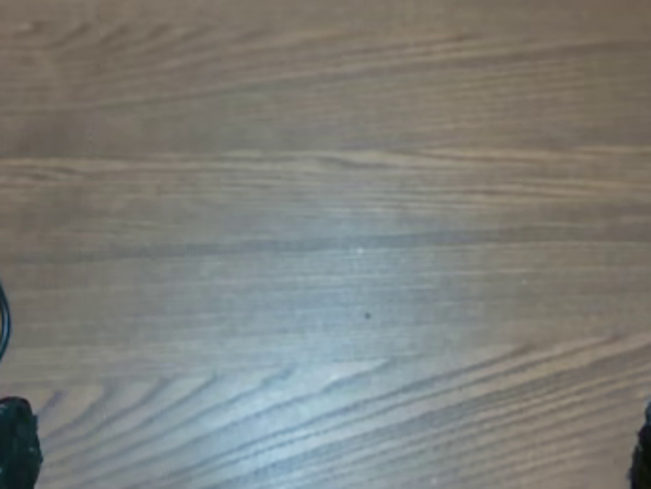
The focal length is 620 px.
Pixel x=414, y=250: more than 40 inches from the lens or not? no
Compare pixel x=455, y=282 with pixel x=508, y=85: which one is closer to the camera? pixel x=455, y=282
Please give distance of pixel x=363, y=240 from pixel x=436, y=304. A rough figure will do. around 3 inches
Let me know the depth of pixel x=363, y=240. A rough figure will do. around 18 inches
